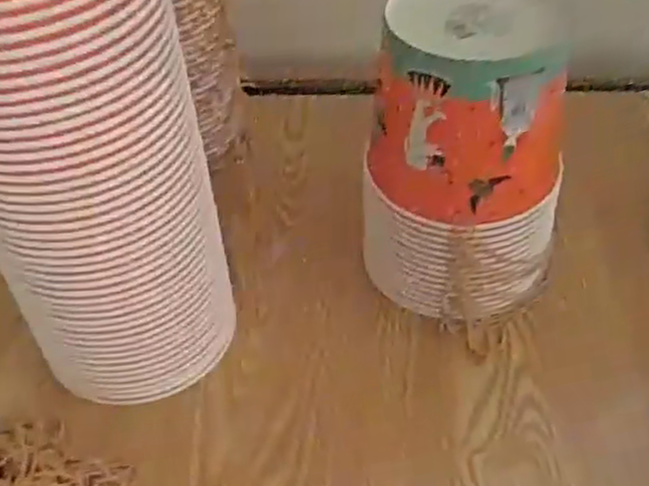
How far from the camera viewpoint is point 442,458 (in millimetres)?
552

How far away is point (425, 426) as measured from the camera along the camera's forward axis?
0.57 meters

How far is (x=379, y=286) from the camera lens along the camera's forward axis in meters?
0.68

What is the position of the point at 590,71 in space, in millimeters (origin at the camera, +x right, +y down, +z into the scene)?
(345, -220, 982)

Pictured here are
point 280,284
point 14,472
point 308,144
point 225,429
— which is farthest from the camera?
point 308,144

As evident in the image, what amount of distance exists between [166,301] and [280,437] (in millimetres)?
139

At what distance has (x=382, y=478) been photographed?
0.55 meters

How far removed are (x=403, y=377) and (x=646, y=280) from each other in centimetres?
28.9

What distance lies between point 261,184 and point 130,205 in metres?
0.28

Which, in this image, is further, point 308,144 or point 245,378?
point 308,144

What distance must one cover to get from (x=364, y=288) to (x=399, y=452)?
0.17 m

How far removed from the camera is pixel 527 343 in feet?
2.06

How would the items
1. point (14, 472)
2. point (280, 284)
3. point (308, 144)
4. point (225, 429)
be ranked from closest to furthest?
point (14, 472), point (225, 429), point (280, 284), point (308, 144)

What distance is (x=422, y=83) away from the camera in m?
0.53

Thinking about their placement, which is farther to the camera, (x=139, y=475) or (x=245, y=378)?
(x=245, y=378)

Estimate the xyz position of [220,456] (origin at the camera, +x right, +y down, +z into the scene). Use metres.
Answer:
(-0.080, 0.165, 0.568)

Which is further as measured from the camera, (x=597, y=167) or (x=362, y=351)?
(x=597, y=167)

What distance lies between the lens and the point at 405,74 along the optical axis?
1.784ft

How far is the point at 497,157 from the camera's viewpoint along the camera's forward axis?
53.2cm

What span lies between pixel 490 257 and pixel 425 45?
0.17 m

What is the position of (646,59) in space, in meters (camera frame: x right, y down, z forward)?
(0.390, -0.220, 0.918)

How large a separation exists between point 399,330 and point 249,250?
18.3 centimetres

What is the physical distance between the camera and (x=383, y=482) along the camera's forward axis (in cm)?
54.2
